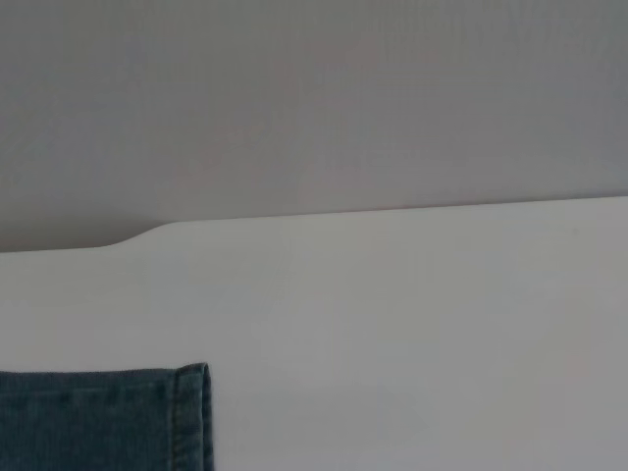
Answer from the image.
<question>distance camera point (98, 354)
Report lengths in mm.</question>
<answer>390 millimetres</answer>
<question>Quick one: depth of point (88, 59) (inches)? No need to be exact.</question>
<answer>14 inches</answer>
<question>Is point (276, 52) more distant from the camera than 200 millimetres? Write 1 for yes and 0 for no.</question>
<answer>1</answer>
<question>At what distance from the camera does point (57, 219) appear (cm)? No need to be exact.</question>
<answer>45 centimetres</answer>
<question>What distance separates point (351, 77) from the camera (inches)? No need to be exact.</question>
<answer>14 inches</answer>
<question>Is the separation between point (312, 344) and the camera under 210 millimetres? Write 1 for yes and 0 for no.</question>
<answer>0</answer>
